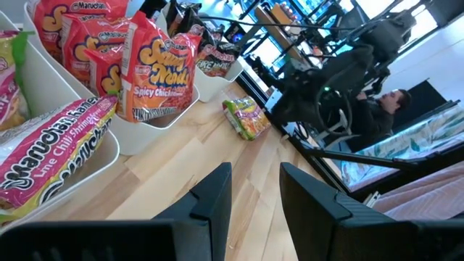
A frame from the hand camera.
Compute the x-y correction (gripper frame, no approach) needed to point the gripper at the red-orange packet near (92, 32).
Left 16.7 centimetres, then up 7.3 centimetres.

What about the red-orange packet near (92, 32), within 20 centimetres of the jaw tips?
No.

